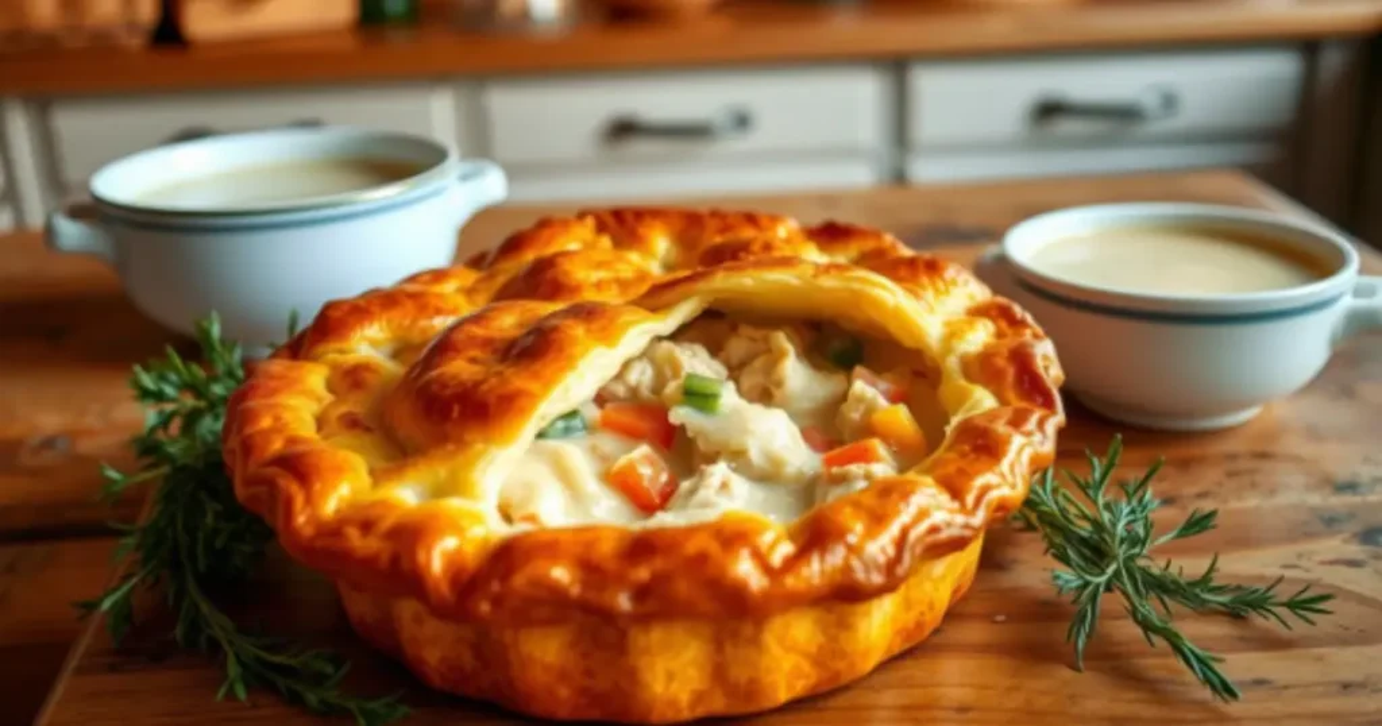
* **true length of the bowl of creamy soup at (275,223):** 16.2cm.
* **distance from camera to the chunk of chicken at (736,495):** 53.4cm.
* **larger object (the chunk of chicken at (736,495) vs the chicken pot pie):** The chicken pot pie.
